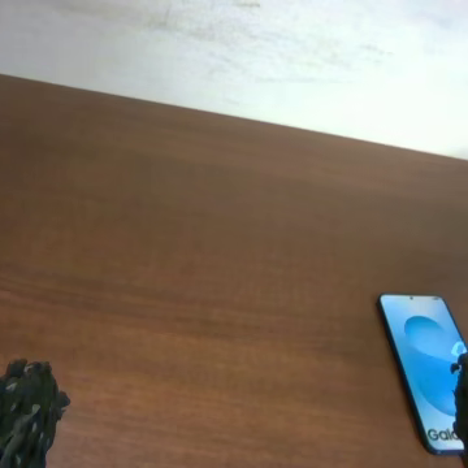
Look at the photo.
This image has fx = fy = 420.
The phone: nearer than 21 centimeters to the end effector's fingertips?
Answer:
no
